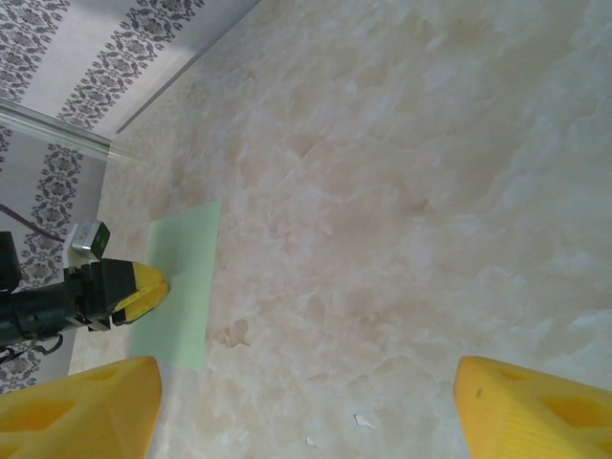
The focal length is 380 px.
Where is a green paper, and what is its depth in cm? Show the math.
Location: (182, 243)
Endpoints: (165, 362), (182, 214)
Apparent span = √((182 − 165)² + (362 − 214)²) = 149 px
Physical span ≈ 19.1 cm
Distance = focal length × physical span ÷ apparent span = 380 × 19.1 ÷ 149 = 48.7 cm
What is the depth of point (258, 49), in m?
0.468
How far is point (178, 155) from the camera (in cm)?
56.6
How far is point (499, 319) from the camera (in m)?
0.211
